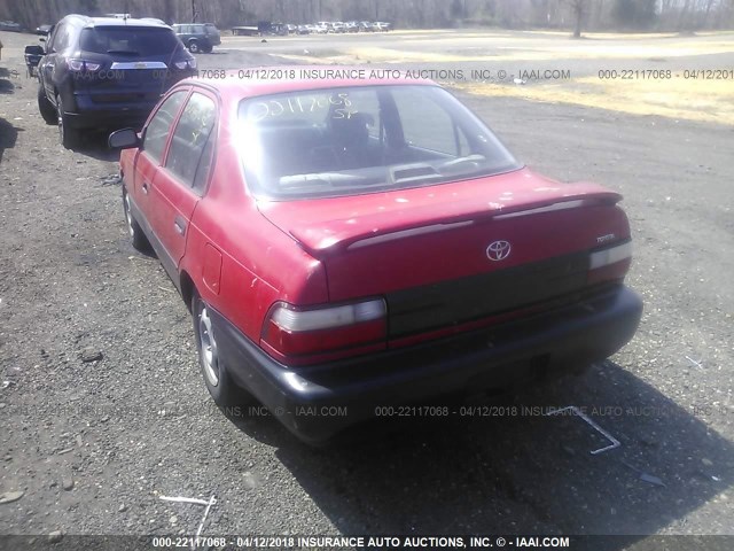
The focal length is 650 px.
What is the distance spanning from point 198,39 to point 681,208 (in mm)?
33084

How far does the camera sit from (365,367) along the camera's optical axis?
2510 mm

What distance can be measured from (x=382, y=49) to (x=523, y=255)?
128 feet

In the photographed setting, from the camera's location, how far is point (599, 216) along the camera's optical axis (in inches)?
115

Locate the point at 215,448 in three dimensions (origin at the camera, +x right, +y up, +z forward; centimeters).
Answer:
(-73, -83, 311)

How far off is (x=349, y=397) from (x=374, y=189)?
111 centimetres

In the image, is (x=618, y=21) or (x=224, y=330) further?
(x=618, y=21)

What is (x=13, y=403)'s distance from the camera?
348 cm

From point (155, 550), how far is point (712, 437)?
2.57 m

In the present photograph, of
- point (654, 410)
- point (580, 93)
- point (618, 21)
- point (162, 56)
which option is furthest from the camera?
point (618, 21)

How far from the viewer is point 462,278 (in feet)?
8.55

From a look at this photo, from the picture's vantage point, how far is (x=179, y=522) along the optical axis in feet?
8.72

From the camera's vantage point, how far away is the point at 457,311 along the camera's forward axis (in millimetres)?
2643

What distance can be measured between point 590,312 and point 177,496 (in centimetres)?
200

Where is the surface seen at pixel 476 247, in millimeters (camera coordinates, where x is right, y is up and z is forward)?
(440, 113, 2604)

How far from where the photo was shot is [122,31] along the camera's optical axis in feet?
31.0

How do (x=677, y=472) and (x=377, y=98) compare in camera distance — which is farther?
(x=377, y=98)

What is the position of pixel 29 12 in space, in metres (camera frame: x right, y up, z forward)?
(-27.16, 21.16, 52.12)

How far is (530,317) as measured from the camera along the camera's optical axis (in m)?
2.84

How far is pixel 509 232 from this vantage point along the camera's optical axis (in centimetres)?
267

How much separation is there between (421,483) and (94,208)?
5.38 metres

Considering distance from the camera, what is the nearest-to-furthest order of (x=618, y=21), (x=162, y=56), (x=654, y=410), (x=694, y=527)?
(x=694, y=527) < (x=654, y=410) < (x=162, y=56) < (x=618, y=21)

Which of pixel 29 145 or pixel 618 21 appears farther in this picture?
pixel 618 21
